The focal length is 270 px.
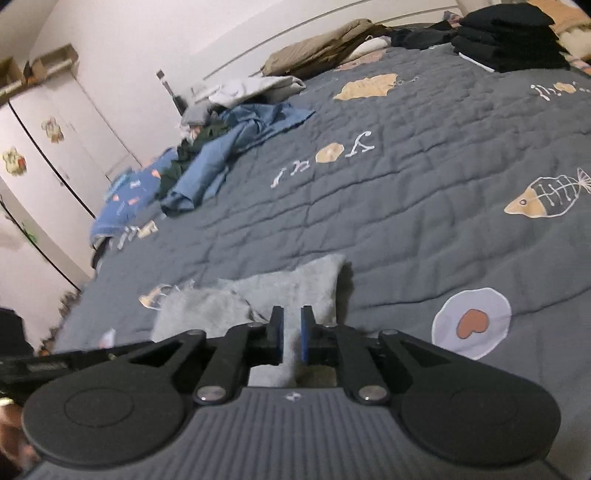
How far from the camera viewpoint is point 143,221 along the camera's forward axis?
29.69 inches

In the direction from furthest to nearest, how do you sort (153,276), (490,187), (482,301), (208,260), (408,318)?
1. (153,276)
2. (208,260)
3. (490,187)
4. (408,318)
5. (482,301)

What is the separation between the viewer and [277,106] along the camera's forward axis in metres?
0.784

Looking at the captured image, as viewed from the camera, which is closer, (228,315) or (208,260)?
(228,315)

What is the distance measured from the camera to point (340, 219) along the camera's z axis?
343 mm

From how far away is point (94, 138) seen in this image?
6.038ft

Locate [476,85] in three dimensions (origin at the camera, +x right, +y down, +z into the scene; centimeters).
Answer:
(39.3, -34.7, 41.1)

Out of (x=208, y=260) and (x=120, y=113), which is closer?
(x=208, y=260)

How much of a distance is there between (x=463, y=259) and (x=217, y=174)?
0.574 meters

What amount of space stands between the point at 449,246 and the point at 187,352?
9.48 inches

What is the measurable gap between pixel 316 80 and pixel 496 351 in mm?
1239

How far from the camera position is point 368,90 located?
660 millimetres

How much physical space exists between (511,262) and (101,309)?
746mm

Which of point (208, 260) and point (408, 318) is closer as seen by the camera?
point (408, 318)

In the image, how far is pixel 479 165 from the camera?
271mm

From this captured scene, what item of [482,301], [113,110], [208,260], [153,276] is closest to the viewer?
[482,301]

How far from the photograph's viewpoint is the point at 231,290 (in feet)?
1.002

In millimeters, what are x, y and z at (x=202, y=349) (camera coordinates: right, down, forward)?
(-30, 33, 83)

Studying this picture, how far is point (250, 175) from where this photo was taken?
587mm

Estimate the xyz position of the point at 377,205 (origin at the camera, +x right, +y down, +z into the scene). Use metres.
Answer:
(0.105, -0.052, 0.325)

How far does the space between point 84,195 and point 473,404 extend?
2434mm

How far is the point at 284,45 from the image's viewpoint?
133.4cm

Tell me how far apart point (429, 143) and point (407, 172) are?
75 mm
